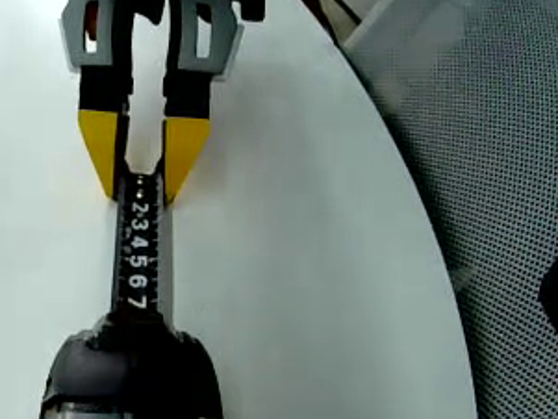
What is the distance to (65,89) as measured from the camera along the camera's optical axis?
24.4 centimetres

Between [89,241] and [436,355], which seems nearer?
[89,241]

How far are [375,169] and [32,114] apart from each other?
238 mm

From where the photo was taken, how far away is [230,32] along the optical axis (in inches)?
6.78

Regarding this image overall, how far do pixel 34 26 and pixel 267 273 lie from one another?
1.040 ft

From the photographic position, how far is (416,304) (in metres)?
0.215

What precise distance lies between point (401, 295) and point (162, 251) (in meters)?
0.135

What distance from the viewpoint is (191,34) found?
0.169 m

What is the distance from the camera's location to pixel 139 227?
0.597ft

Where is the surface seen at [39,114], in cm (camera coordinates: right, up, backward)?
(-15.5, 6.9, -22.3)

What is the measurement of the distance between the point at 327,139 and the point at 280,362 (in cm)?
16.1

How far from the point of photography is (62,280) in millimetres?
161

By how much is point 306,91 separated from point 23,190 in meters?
0.223

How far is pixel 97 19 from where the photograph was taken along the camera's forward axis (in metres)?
0.161

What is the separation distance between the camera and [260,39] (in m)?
0.348

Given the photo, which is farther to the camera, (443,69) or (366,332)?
(443,69)

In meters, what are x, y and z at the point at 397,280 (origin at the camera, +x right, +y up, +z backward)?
(0.071, -0.038, -0.221)

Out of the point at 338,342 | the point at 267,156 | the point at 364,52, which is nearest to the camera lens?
the point at 338,342

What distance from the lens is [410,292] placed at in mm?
219

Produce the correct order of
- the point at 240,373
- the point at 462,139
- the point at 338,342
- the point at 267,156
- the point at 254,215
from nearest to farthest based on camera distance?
the point at 240,373 < the point at 338,342 < the point at 254,215 < the point at 267,156 < the point at 462,139

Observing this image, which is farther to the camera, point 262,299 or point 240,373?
point 262,299

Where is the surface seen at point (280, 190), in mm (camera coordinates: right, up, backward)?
(1, 11, -235)

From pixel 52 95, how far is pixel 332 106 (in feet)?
0.692
